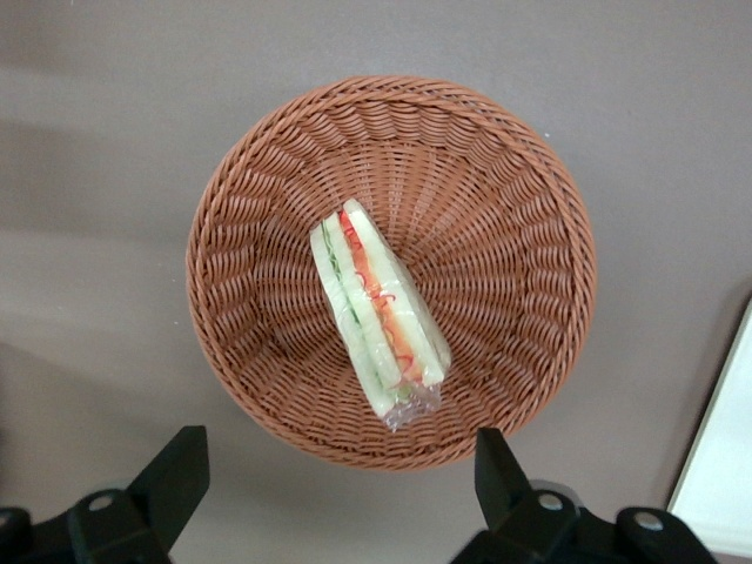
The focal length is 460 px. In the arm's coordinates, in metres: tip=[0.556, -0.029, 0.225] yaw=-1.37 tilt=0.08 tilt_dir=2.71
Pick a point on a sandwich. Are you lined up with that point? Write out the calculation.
Sandwich: pixel (376, 309)
Where the gripper would land: (367, 328)
Offset right in the picture: about 0.005 m
Offset up in the picture: about 0.009 m
Picture right, in the arm's axes = (cos(yaw), sin(yaw)) = (cos(-1.37), sin(-1.37)) = (0.199, -0.980)
Picture up, in the arm's axes = (-sin(yaw), cos(yaw)) = (0.980, 0.199)
Move = offset right * picture right + offset up * picture up = 0.005 * (0.199, -0.980) + 0.009 * (0.980, 0.199) = (0.010, -0.003) m
Goal = tip + move = (0.556, -0.029) + (0.010, -0.003) = (0.566, -0.032) m
Distance to move = sqrt(0.010^2 + (-0.003)^2) = 0.010 m
Lined up (within 0.02 m)? 0.010 < 0.02, so yes
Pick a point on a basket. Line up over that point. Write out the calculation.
Basket: pixel (505, 225)
Where the gripper would land: (367, 328)
Offset right in the picture: about 0.101 m
Offset up in the picture: about 0.054 m
Picture right, in the arm's axes = (cos(yaw), sin(yaw)) = (cos(-1.37), sin(-1.37)) = (0.199, -0.980)
Picture up, in the arm's axes = (-sin(yaw), cos(yaw)) = (0.980, 0.199)
Move = offset right * picture right + offset up * picture up = 0.101 * (0.199, -0.980) + 0.054 * (0.980, 0.199) = (0.073, -0.088) m
Goal = tip + move = (0.556, -0.029) + (0.073, -0.088) = (0.629, -0.117) m
Distance to move = sqrt(0.073^2 + (-0.088)^2) = 0.114 m
Already lined up (within 0.02 m)? 0.114 >= 0.02, so no
